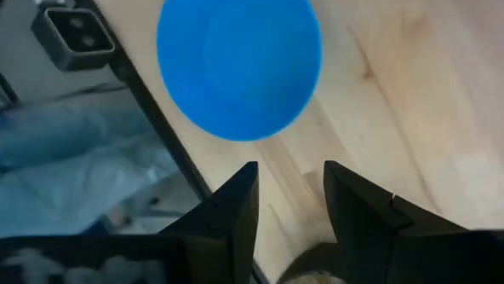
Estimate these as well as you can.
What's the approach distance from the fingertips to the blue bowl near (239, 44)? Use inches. The blue bowl near (239, 44) is 5.2 inches ahead.
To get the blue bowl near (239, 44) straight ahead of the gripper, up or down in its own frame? Move the gripper up.
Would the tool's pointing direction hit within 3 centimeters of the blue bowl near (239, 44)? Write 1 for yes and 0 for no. 0
